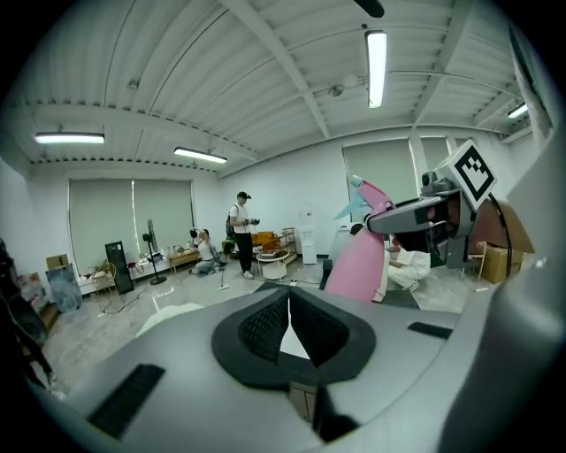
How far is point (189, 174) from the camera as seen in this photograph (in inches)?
130.09

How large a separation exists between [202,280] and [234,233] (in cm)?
124.4

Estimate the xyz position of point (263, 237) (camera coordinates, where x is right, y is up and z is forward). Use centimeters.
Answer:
(-56.2, -35.1, 348.4)

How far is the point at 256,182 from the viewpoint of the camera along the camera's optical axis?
142.67 inches

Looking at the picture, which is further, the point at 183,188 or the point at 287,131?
the point at 183,188

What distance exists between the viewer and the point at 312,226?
2.729 m

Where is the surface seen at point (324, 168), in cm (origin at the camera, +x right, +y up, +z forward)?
(88.4, 127.3, 284.0)

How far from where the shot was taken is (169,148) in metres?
2.060

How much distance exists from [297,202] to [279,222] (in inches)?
28.72

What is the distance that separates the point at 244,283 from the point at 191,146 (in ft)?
9.986

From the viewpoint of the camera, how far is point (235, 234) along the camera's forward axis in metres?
2.352

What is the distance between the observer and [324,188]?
2.909 m

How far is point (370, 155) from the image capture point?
7.915 ft

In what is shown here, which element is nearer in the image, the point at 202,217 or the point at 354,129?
the point at 354,129

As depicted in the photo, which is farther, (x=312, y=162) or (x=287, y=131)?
(x=312, y=162)

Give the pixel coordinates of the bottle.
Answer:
[359, 262]

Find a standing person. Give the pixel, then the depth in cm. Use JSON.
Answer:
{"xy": [241, 234], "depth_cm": 234.7}

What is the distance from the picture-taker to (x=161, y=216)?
2.740 metres

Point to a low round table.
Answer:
[273,262]

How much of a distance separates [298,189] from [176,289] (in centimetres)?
334.8
